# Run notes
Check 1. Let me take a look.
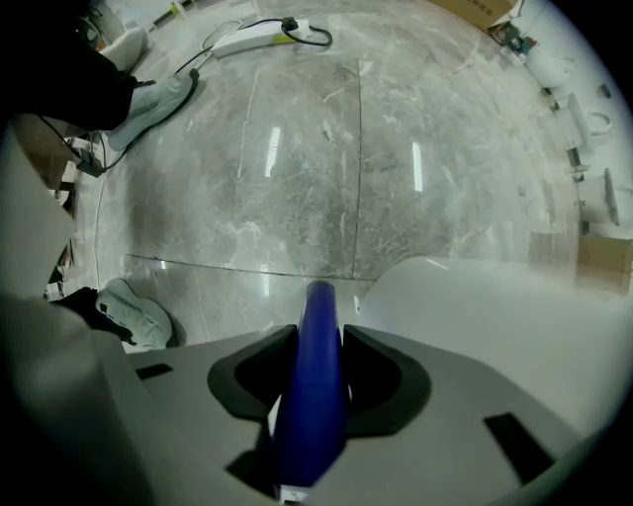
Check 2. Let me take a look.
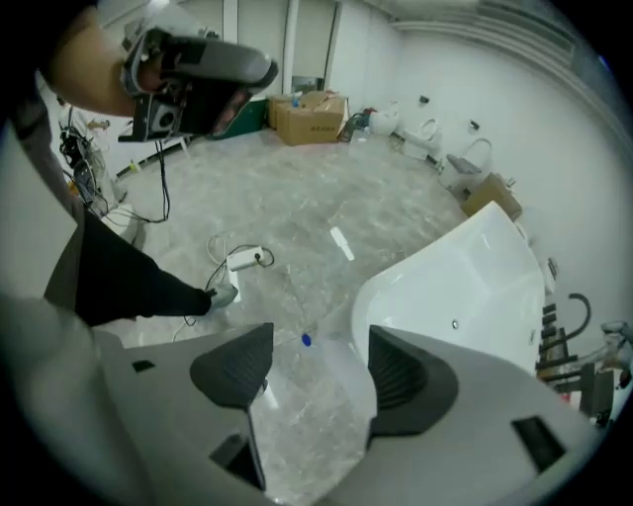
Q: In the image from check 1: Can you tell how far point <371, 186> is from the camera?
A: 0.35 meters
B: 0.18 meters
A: B: 0.18 meters
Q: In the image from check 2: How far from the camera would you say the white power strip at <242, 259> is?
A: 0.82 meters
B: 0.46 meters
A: A: 0.82 meters
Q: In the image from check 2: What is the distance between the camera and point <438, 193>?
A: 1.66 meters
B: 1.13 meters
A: A: 1.66 meters
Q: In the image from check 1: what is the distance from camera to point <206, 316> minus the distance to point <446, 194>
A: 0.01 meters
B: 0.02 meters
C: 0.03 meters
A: C: 0.03 meters
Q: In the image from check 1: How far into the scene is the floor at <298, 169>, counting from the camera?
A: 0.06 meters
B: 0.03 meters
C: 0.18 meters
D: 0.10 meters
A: C: 0.18 meters
